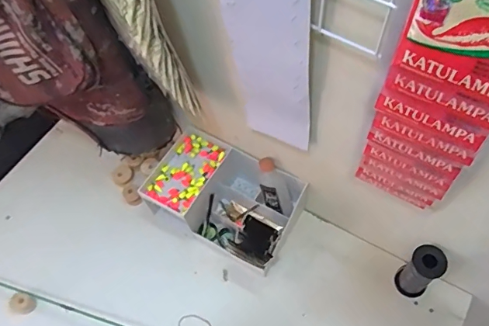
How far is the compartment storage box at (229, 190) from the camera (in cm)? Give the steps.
Edge pixels: (160, 160), (291, 229)
Physical size ≈ 24.7 cm
Size in pixels = √((291 − 160)² + (229 − 160)²) = 148 px
Focal length ≈ 450 px
Distance = focal length × physical size ÷ size in pixels = 450 × 24.7 ÷ 148 = 75.1 cm
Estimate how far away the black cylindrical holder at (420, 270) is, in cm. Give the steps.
Edge pixels: (441, 249), (399, 292)
Physical size ≈ 9.1 cm
Size in pixels = √((441 − 399)² + (292 − 249)²) = 60 px
Distance = focal length × physical size ÷ size in pixels = 450 × 9.1 ÷ 60 = 68.2 cm
